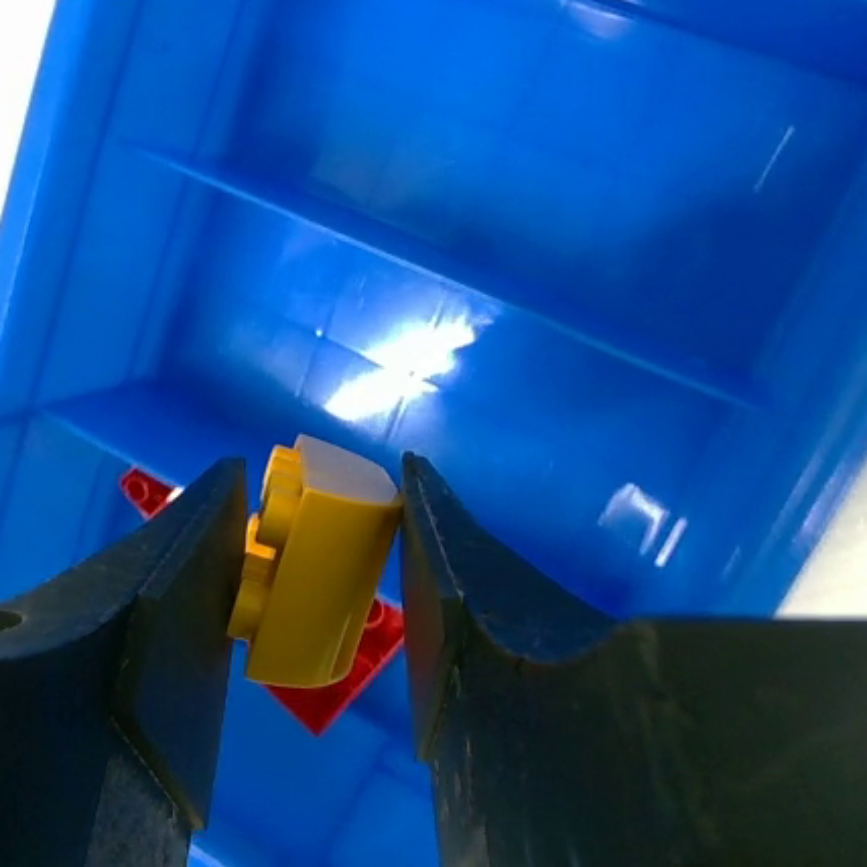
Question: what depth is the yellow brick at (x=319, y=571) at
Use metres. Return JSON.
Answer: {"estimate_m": 0.124}

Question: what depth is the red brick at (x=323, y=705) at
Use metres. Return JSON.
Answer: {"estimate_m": 0.251}

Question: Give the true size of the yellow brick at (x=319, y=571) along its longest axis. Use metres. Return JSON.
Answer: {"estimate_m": 0.041}

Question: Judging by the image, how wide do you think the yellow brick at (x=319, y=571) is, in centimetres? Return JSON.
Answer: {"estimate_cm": 2.2}

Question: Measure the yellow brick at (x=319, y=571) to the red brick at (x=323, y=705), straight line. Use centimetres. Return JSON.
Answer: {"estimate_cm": 14.7}

